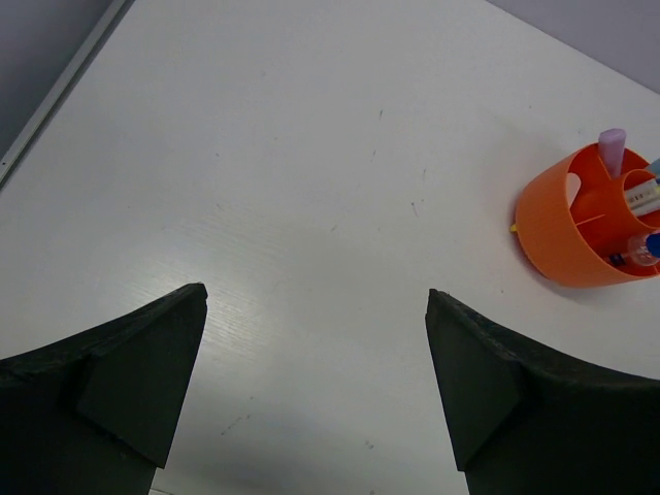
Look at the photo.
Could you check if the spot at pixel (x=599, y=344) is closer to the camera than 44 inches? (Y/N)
Y
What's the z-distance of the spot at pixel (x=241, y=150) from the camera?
419 millimeters
